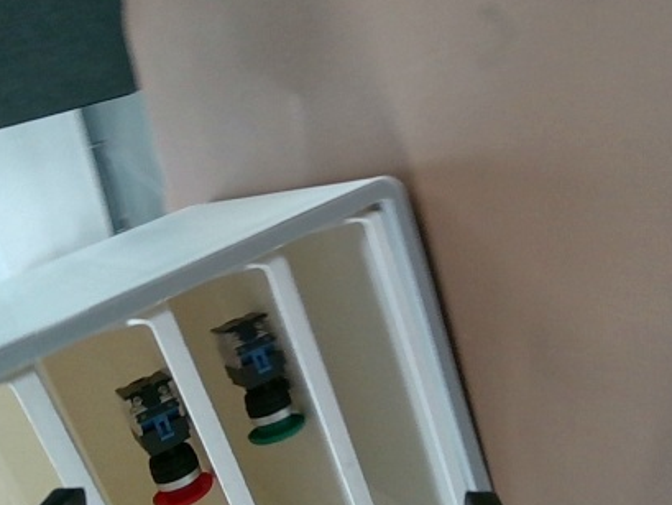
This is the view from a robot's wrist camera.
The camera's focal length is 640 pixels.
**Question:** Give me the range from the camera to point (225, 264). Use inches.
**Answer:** approx. 12.5 inches

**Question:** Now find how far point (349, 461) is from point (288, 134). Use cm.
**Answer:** approx. 23.9 centimeters

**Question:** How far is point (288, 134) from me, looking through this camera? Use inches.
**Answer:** approx. 18.7 inches

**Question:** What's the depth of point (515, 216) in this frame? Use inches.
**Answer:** approx. 12.4 inches

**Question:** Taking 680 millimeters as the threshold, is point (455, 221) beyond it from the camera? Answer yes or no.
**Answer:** no

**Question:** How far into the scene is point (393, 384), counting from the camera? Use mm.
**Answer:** approx. 425 millimeters

